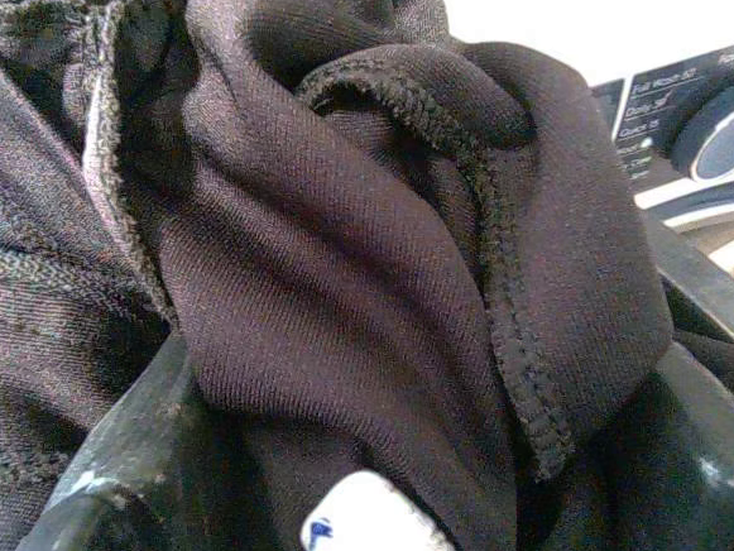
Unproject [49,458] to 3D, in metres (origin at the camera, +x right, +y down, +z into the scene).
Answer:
(-0.047, 0.027, 0.075)

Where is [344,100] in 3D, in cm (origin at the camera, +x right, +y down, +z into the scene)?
(-0.3, -2.4, 6.9)

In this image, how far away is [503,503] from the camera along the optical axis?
6.3cm

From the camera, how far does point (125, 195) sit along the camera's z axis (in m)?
0.069

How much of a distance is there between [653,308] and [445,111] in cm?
3.6

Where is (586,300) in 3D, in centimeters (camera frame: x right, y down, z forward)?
(2.6, 0.3, 6.1)

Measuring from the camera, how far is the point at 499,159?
0.230 feet

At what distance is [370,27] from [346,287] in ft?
0.138

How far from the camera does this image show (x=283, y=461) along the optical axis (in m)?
0.065

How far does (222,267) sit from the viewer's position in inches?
2.61

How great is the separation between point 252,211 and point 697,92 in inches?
11.14

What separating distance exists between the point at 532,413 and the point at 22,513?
0.070 metres

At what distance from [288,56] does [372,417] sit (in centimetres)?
4.9

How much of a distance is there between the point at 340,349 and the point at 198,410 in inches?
0.77

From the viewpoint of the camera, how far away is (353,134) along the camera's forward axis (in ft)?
0.228

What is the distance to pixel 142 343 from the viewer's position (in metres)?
0.083

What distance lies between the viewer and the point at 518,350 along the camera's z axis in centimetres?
6.2

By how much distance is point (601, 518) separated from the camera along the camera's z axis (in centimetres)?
6.9
